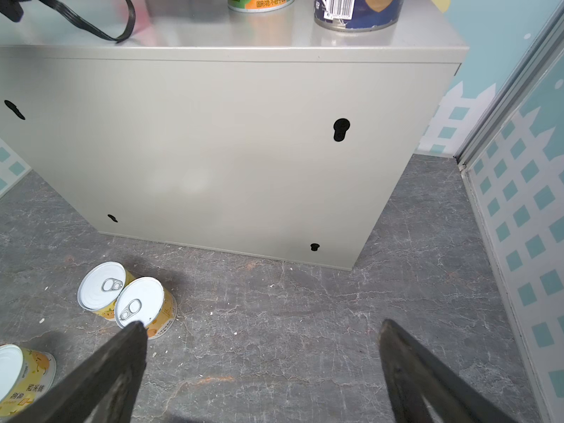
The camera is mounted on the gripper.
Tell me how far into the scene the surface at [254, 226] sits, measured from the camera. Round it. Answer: roughly 38 centimetres
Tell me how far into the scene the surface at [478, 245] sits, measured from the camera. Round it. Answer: roughly 48 centimetres
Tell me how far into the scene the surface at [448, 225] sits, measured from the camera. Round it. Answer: roughly 51 centimetres
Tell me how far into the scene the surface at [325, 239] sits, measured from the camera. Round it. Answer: roughly 38 centimetres
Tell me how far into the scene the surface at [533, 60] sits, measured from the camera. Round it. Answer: roughly 46 centimetres
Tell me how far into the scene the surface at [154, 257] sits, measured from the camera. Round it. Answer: roughly 46 centimetres
